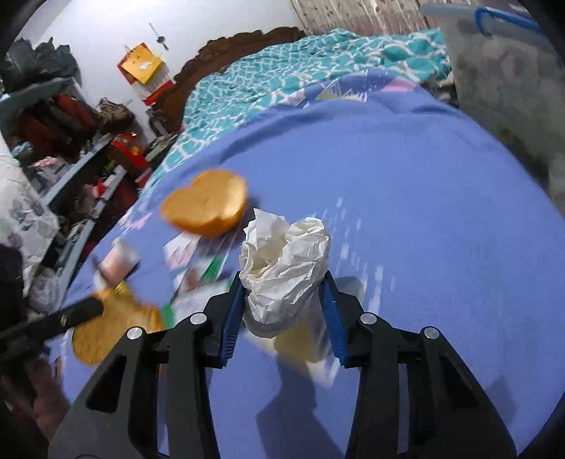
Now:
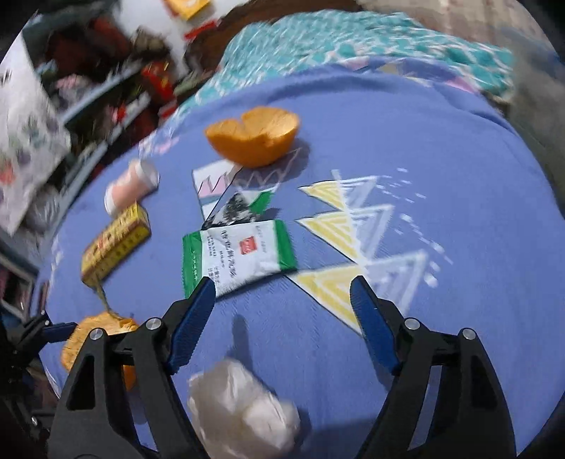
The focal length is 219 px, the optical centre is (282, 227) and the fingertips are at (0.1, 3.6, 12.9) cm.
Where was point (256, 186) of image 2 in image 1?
[213, 252]
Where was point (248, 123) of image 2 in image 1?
[197, 190]
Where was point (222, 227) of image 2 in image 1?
[187, 296]
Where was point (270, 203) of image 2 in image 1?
[223, 266]
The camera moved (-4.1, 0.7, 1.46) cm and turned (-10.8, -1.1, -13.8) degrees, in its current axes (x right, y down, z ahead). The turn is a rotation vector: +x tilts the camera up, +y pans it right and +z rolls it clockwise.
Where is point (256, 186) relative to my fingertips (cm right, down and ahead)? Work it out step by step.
Same point in image 1: (213, 252)
Lens distortion: small
Corrected for the turn = (213, 252) rotated by (10.8, 1.1, 13.8) degrees = (218, 194)
Shift in x = 218 - 256 = -38 px
Pixels from centre = 218 - 282 = -64 px
Depth = (focal length × move right - pixels from centre × move ahead) / shift = (219 × (-4.1) - (-64) × 1.46) / (-38) = (-897.9 - (-93.44)) / (-38) = -804.46 / (-38) = 21.2 cm
Right of the camera = (x - centre x) × depth / focal length = (256 - 282) × 21.2 / 219 = -2.5 cm
Down from the camera = (y - centre y) × depth / focal length = (186 - 227) × 21.2 / 219 = -4.0 cm
From the fingertips = (right, down, depth) - fingertips = (-2.5, -4.0, 21.2) - (0.1, 3.6, 12.9) = (-2.6, -7.6, 8.3) cm
Is that point where the fingertips would close? no
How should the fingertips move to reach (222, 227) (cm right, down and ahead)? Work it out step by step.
Same point in image 1: (187, 296)
Lens distortion: too large to triangulate
Depth by eye ≈ 16.7 cm
Right of the camera = (x - centre x) × depth / focal length = (222 - 282) × 16.7 / 219 = -4.6 cm
Down from the camera = (y - centre y) × depth / focal length = (227 - 227) × 16.7 / 219 = 0.0 cm
From the fingertips = (right, down, depth) - fingertips = (-4.6, 0.0, 16.7) - (0.1, 3.6, 12.9) = (-4.7, -3.6, 3.8) cm
Is that point where the fingertips would close? no
